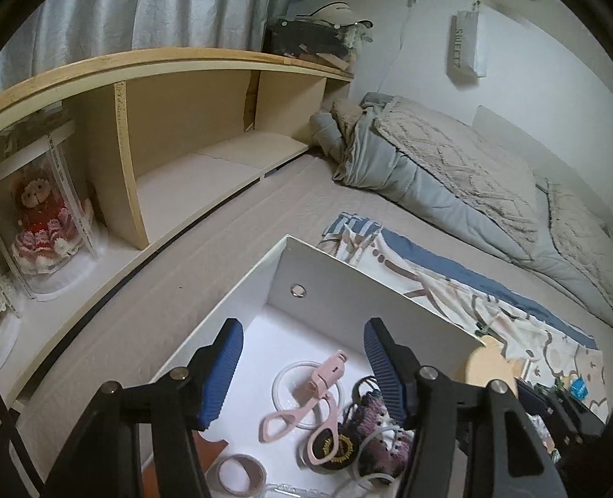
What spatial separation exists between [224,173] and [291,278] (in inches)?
15.14

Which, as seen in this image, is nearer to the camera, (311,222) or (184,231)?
(184,231)

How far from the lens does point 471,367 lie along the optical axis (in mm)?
131

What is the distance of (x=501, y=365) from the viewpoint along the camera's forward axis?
0.426ft

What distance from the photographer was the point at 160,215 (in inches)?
15.34

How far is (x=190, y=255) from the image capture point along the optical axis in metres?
0.374

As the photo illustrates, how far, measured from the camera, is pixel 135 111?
1.298ft

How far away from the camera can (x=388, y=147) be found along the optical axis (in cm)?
62.4

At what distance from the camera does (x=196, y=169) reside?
54.5 cm

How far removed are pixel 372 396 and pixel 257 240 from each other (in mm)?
305

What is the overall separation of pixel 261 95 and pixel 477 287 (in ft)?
2.880

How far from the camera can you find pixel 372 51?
814 mm

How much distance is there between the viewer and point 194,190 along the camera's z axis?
1.553 feet

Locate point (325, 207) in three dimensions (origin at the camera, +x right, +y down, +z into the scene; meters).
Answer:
(0.045, -0.096, 0.577)

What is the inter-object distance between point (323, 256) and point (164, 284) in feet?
0.778

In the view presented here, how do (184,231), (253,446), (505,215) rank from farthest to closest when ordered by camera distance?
1. (505,215)
2. (184,231)
3. (253,446)

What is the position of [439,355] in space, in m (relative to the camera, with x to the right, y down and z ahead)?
(0.155, 0.121, 0.247)

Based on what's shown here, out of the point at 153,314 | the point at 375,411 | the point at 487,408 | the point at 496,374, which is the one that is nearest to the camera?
the point at 487,408

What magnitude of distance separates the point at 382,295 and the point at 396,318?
0.033 meters

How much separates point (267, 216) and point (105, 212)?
0.306 meters

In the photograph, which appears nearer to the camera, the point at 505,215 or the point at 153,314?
the point at 153,314

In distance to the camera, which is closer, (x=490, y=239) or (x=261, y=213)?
(x=261, y=213)

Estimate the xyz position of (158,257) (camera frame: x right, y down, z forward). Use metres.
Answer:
(-0.236, 0.011, 0.359)
